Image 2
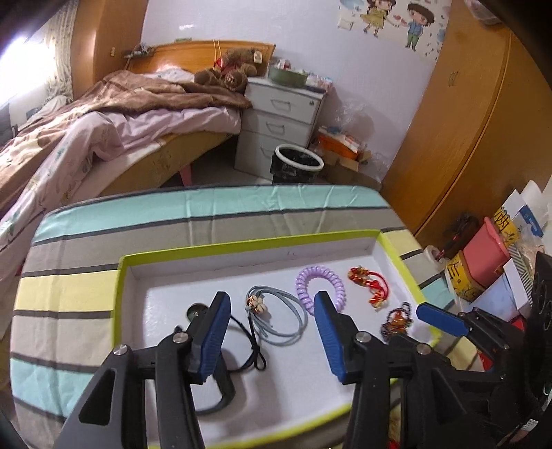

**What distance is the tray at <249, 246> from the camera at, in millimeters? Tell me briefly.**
Roughly 189 mm.

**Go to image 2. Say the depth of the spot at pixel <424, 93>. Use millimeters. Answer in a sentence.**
The spot at pixel <424, 93> sits about 884 mm away.

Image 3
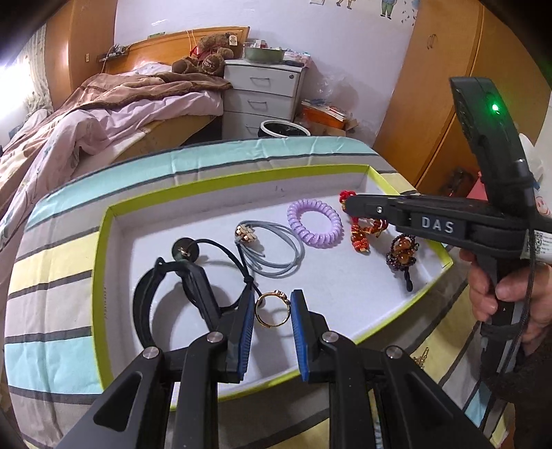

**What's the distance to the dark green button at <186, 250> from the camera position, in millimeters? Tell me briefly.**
138 mm from the camera.

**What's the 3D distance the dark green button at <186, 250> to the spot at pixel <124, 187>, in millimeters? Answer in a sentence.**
I'd say 140 mm.

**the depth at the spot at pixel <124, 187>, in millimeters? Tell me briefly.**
Looks like 192 mm.

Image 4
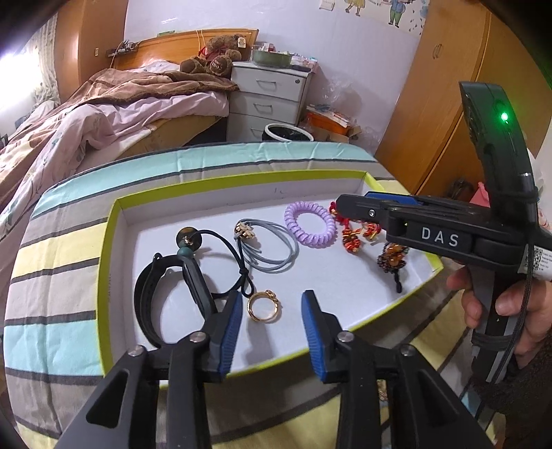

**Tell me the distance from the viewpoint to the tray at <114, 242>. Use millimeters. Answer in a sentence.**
It's about 134 mm away.

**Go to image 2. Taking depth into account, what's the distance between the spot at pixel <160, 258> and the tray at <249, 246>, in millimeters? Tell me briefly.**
Around 80 mm.

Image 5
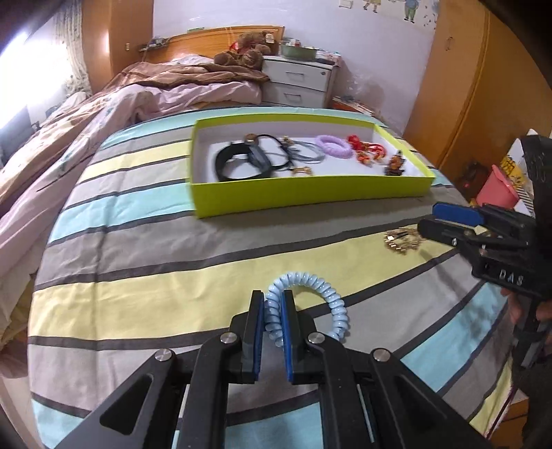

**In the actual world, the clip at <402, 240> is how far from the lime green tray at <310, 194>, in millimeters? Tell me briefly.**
About 98 mm.

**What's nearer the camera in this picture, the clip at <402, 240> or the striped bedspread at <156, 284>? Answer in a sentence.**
The striped bedspread is closest.

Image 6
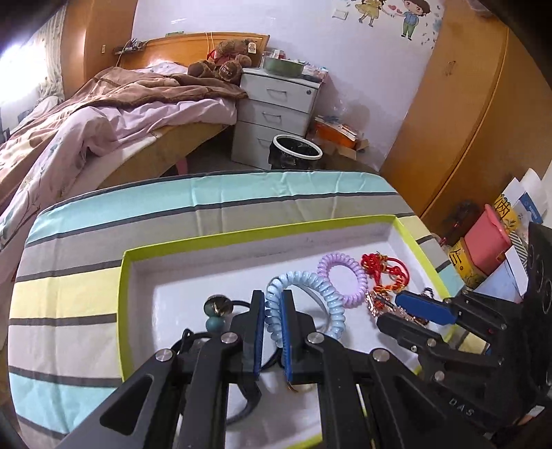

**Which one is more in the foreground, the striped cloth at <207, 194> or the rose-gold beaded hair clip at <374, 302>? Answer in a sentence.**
The closer one is the rose-gold beaded hair clip.

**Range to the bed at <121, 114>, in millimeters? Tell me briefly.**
Around 467 mm.

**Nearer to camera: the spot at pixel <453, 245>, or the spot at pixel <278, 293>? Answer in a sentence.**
It looks like the spot at pixel <278, 293> is nearer.

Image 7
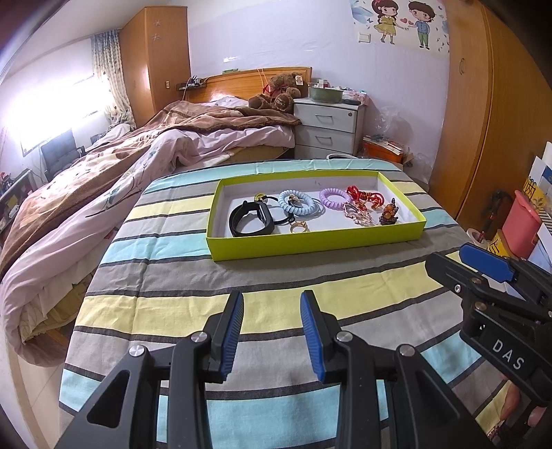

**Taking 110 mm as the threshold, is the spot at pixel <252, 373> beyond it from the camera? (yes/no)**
Yes.

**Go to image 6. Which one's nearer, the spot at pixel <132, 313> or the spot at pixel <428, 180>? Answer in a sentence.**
The spot at pixel <132, 313> is closer.

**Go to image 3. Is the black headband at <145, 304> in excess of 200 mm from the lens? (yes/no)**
No.

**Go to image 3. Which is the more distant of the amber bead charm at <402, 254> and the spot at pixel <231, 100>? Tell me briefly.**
Looks like the spot at pixel <231, 100>.

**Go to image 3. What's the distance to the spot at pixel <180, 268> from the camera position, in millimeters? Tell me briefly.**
Close to 121 mm.

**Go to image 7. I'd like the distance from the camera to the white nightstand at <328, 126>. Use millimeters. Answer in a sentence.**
Its depth is about 1099 mm.

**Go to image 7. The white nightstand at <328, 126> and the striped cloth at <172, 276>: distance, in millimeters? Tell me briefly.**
Looks like 1220 mm.

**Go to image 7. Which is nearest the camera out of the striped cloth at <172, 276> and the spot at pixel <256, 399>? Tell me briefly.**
The spot at pixel <256, 399>.

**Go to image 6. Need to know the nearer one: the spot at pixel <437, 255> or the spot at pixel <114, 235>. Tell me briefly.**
the spot at pixel <114, 235>

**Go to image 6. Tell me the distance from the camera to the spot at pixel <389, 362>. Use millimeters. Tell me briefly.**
Somewhere near 61 mm.

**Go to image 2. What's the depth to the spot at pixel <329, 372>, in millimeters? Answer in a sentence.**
It's about 149 mm away.

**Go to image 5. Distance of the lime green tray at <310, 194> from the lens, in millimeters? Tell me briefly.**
Approximately 175 mm.

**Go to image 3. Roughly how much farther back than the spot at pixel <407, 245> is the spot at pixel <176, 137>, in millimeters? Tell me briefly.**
598 mm behind.

